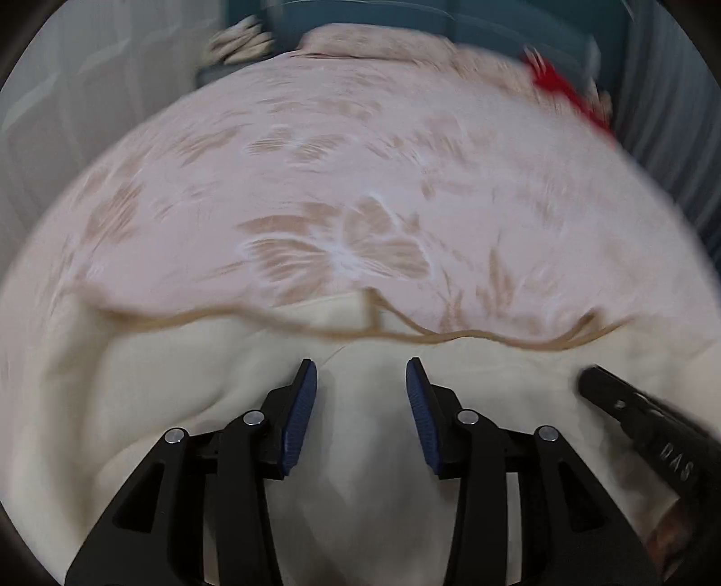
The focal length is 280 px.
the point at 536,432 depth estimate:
63 millimetres.
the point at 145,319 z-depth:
146 millimetres.
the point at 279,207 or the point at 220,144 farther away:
The point at 220,144.
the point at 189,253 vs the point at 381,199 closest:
The point at 189,253.
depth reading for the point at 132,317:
145 millimetres.
